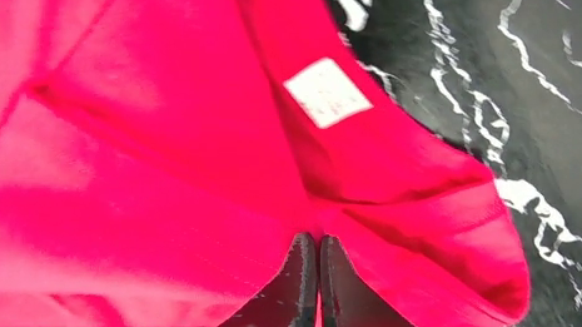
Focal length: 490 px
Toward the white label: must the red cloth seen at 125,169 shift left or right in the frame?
right
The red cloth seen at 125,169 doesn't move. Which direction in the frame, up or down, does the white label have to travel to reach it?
down
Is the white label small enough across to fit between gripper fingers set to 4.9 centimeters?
Yes
